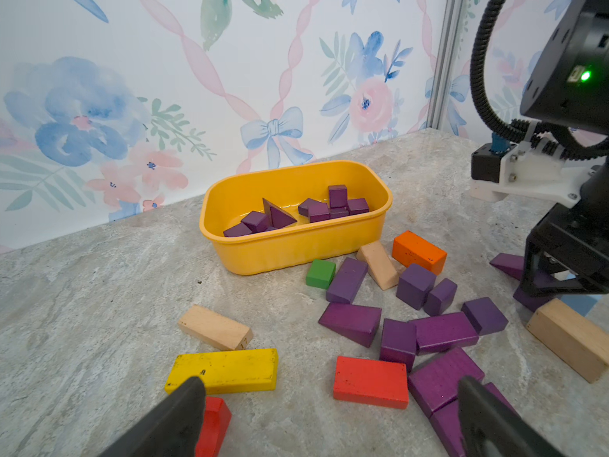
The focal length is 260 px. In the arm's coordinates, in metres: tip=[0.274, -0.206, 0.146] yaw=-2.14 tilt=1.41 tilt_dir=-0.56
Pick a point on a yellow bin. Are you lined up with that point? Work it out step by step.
Yellow bin: at (287, 251)
Going straight down, the gripper lands: below the image
Gap right in the image: about -0.059 m
Gap up in the image: about 0.198 m
Image right, in the arm's axes = (cos(yaw), sin(yaw)) = (cos(-2.14), sin(-2.14)) = (-0.539, -0.842)
Image up, in the arm's axes = (-sin(yaw), cos(yaw)) = (0.842, -0.539)
Move = gap right * image right + gap up * image up = -0.059 * (-0.539, -0.842) + 0.198 * (0.842, -0.539) = (0.199, -0.057) m
Target = tip + move = (0.274, -0.206) + (0.199, -0.057) = (0.473, -0.263) m
Distance to move = sqrt(0.199^2 + (-0.057)^2) = 0.207 m
Lined up (within 0.02 m)? 0.207 >= 0.02, so no
